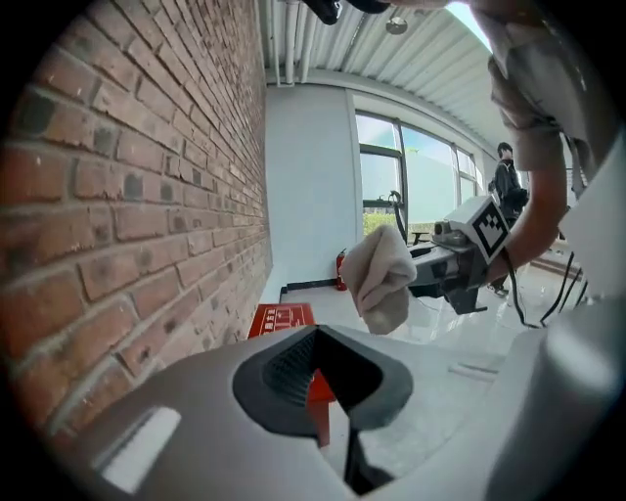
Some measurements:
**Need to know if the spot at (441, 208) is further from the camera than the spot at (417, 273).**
Yes.

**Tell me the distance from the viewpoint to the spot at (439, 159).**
About 7.0 feet.

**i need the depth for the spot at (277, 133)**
About 4.7 feet.

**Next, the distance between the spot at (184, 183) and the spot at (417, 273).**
About 1.6 feet.

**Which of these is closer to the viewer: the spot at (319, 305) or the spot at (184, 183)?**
The spot at (184, 183).

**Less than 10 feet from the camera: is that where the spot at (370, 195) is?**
Yes.

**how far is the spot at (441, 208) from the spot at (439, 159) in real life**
About 3.4 feet.

